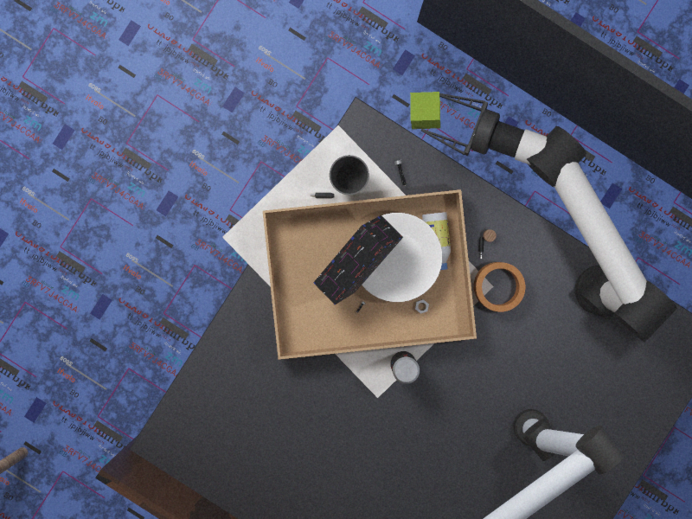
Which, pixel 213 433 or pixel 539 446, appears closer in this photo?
pixel 539 446

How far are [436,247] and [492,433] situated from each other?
0.408m

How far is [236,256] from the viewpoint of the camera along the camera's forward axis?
10.551ft

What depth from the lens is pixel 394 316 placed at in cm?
253.4

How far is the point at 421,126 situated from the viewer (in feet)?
7.700

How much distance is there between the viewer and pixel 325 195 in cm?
252.1

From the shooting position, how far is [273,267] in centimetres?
253.3

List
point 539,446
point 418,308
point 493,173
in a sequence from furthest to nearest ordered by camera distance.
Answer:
point 493,173 > point 418,308 > point 539,446

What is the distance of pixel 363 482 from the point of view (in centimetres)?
254.4

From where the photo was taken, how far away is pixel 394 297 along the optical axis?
2.474 m

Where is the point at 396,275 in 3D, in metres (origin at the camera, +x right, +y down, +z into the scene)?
(0.103, 0.032, 2.494)

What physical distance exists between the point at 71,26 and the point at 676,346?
174.1 cm

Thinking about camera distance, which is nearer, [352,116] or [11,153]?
[352,116]

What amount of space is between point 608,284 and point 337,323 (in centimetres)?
55.3

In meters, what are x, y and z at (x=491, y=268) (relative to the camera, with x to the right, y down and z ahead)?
(0.295, 0.018, 2.487)

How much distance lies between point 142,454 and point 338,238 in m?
0.605

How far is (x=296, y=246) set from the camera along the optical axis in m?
2.533
